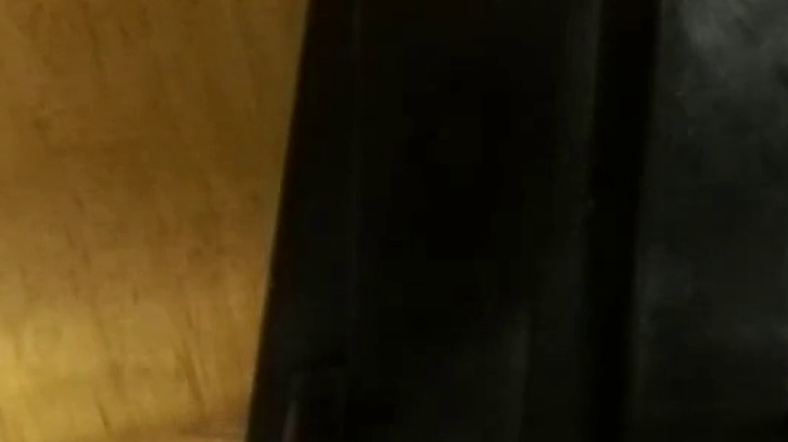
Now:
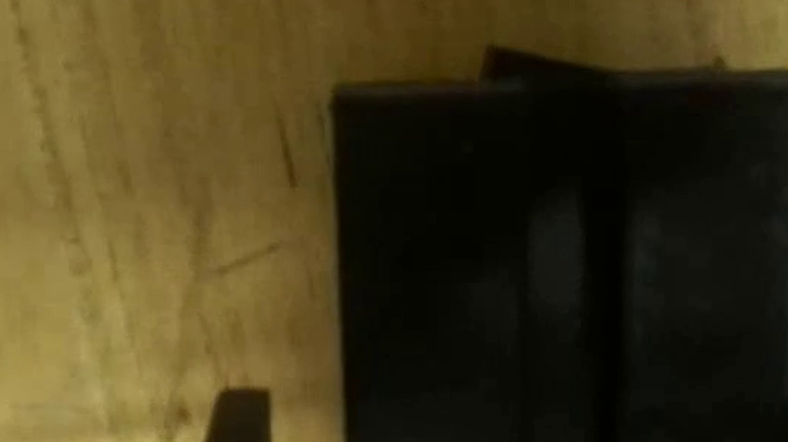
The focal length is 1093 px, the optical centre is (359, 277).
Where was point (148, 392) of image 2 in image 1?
out of view
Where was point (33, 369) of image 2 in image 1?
out of view
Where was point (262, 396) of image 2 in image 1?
on the gripper
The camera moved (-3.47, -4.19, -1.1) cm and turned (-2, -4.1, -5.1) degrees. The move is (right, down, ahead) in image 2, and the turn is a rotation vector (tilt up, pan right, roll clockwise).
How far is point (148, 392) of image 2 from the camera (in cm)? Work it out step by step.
Same point in image 1: out of view, so can't triangulate
Depth by eye ≈ 18.3 cm
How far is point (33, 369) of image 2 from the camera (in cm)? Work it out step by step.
Same point in image 1: out of view, so can't triangulate
Depth by eye ≈ 18.2 cm
